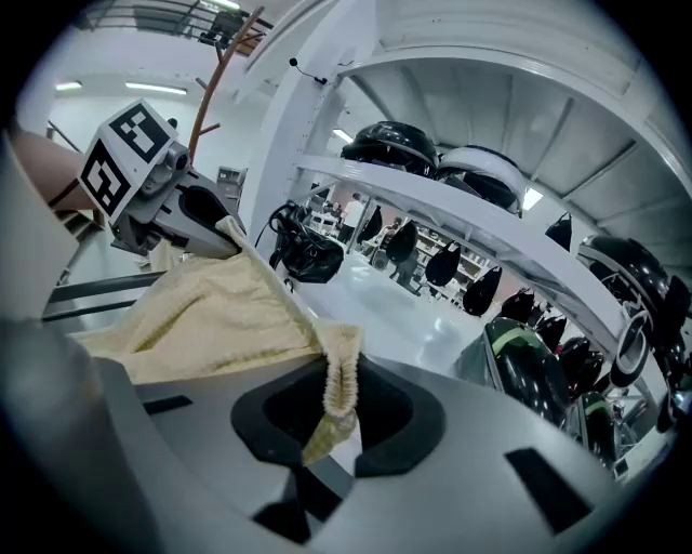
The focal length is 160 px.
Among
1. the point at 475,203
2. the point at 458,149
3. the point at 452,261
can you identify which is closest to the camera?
the point at 475,203

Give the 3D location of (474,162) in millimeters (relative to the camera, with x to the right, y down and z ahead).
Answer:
(303, -263, 285)

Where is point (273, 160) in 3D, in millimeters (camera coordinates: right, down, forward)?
(-284, -436, 528)

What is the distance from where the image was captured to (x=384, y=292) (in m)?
0.79

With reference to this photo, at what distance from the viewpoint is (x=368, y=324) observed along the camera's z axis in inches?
20.77

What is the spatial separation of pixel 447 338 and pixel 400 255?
0.52 metres

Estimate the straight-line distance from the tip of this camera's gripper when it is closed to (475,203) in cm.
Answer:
32.8

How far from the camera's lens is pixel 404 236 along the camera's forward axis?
93.0cm

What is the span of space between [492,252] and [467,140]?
0.56m

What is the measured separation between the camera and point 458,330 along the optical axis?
2.301ft

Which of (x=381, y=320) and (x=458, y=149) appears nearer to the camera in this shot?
(x=458, y=149)

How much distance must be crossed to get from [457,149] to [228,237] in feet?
1.89

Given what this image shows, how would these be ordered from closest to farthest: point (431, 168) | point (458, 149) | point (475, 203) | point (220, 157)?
1. point (475, 203)
2. point (458, 149)
3. point (431, 168)
4. point (220, 157)

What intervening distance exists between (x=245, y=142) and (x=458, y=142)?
165.49 inches

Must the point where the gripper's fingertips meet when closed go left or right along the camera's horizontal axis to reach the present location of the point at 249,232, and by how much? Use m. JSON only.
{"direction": "left", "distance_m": 0.410}

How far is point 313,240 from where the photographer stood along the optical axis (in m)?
0.51

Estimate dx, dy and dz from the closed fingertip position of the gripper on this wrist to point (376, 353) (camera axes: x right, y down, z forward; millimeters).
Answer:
(91, 168, 315)

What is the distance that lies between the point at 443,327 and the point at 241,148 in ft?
15.17

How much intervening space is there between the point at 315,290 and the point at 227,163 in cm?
413.0

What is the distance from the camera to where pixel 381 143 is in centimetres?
37.9

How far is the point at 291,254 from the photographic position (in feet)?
1.83

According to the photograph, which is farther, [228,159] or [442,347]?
[228,159]

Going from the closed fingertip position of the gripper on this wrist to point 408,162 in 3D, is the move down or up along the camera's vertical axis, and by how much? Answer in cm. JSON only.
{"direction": "up", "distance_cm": 38.2}

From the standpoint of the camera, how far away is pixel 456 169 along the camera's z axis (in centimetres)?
32.3

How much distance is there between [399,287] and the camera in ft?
3.02

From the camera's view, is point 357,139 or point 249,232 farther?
point 249,232

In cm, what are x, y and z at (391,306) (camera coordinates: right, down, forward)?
(19.8, 14.6, 69.0)
